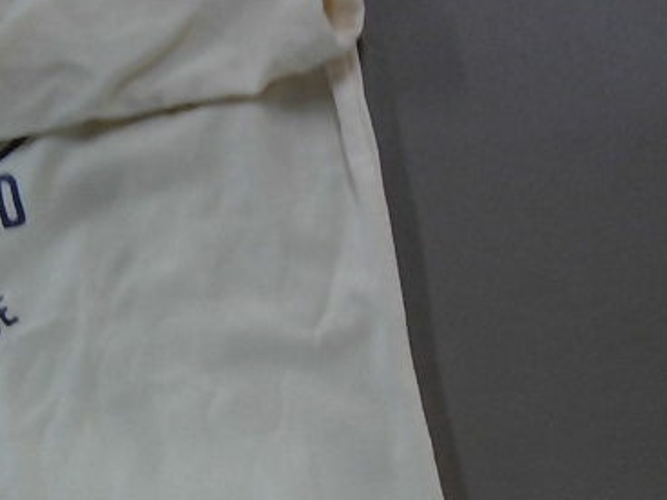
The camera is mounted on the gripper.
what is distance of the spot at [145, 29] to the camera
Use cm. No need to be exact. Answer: 25
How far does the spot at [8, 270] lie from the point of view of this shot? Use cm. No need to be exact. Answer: 26
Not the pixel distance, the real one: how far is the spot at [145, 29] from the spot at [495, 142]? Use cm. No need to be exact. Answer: 11
